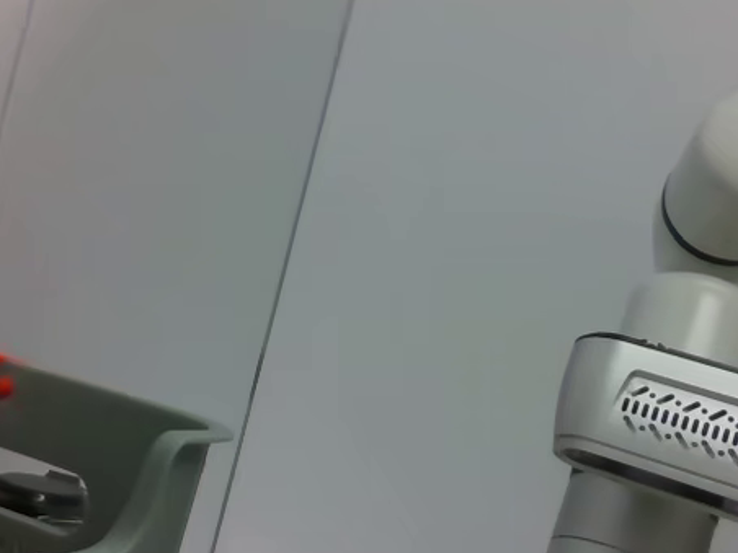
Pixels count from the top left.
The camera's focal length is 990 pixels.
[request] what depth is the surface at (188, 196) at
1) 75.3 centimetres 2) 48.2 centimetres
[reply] 1) 75.3 centimetres
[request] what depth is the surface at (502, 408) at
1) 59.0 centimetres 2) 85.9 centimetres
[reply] 2) 85.9 centimetres
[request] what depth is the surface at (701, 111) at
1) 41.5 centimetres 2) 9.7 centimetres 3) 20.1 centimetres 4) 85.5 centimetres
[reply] 4) 85.5 centimetres
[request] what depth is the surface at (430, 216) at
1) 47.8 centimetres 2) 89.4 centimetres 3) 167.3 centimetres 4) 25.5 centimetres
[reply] 2) 89.4 centimetres
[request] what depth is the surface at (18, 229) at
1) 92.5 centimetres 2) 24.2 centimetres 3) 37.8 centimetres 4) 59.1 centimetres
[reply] 4) 59.1 centimetres
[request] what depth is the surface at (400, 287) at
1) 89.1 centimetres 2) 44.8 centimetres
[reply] 1) 89.1 centimetres
